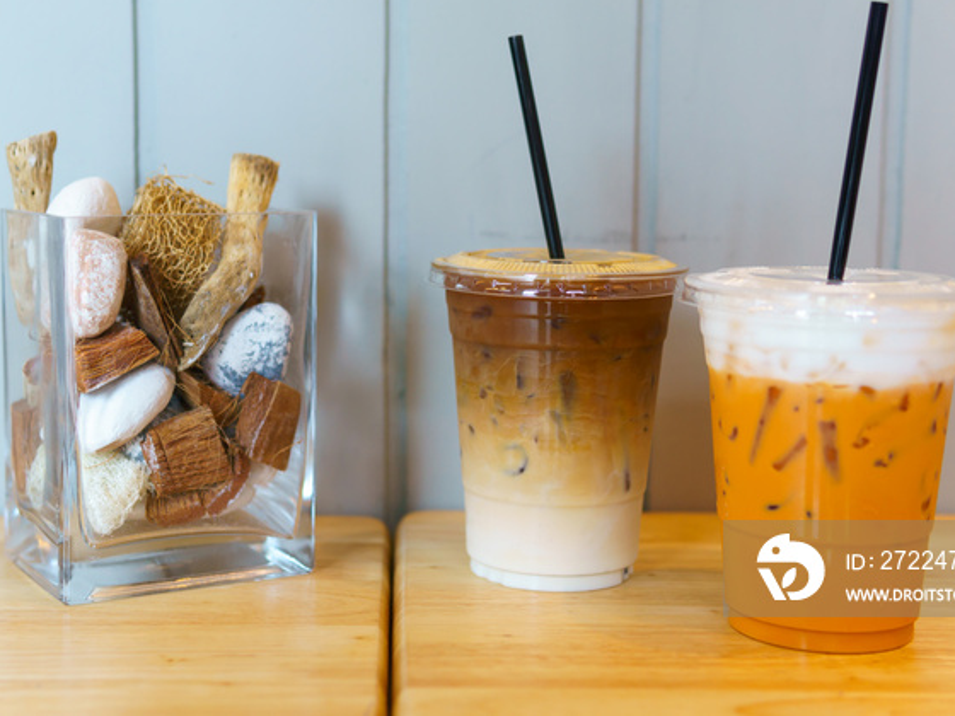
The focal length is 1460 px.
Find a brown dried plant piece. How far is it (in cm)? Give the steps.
Location: (232, 256)
Edge pixels: (188, 367), (265, 157)
Apparent size = sqrt((265 - 188)^2 + (367 - 157)^2) = 224 px
True size: about 8.2 cm
Depth = focal length * true size / apparent size = 1460 * 8.2 / 224 = 53.4 cm
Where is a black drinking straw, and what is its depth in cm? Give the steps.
Location: (858, 142)
Edge pixels: (834, 282), (879, 2)
Apparent size = sqrt((879 - 834)^2 + (282 - 2)^2) = 284 px
True size: about 9.7 cm
Depth = focal length * true size / apparent size = 1460 * 9.7 / 284 = 49.9 cm
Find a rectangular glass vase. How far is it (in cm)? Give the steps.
Location: (118, 481)
Edge pixels: (132, 215), (169, 587)
Apparent size = sqrt((169 - 132)^2 + (587 - 215)^2) = 374 px
True size: about 13.7 cm
Depth = focal length * true size / apparent size = 1460 * 13.7 / 374 = 53.5 cm
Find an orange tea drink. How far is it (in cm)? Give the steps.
Location: (831, 415)
Edge pixels: (821, 650), (824, 271)
Apparent size = sqrt((824 - 821)^2 + (650 - 271)^2) = 379 px
True size: about 12.6 cm
Depth = focal length * true size / apparent size = 1460 * 12.6 / 379 = 48.5 cm
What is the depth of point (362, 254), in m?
0.63
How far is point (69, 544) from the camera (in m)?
0.52
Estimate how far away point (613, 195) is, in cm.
62.9
